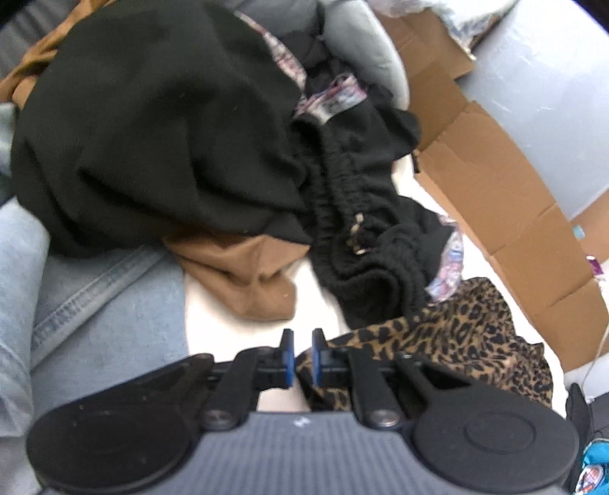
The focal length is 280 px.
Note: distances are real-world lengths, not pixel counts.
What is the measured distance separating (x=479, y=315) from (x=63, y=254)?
1.538ft

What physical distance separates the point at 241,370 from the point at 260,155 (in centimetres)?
17.1

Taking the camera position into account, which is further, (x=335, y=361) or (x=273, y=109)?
(x=273, y=109)

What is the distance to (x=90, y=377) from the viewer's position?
5.04 inches

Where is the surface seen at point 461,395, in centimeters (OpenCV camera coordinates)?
(4.4, 3.6, 6.3)

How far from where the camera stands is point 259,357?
0.335 ft

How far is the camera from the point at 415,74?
0.50 m

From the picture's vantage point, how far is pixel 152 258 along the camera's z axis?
0.19 meters

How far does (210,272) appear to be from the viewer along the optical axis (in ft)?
0.66

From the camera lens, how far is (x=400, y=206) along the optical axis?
1.023 ft

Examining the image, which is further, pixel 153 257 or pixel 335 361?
pixel 153 257

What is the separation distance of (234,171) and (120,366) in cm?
15.4

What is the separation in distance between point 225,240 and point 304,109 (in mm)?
171

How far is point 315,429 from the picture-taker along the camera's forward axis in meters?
0.06

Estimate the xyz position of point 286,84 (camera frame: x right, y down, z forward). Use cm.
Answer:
(-1.7, -19.5, 25.3)

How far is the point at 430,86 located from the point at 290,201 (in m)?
0.55

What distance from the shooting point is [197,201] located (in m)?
0.17

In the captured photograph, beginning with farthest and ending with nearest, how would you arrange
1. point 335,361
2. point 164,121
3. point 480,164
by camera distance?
point 480,164, point 164,121, point 335,361

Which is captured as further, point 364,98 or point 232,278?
point 364,98

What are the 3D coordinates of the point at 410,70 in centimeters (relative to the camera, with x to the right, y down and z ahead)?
(25.2, -46.0, 49.8)

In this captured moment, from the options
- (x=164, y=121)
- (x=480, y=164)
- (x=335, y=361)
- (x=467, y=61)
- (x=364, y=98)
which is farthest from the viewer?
(x=480, y=164)

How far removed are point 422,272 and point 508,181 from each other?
49.1 centimetres

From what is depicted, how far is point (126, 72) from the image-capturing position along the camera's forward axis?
0.11m
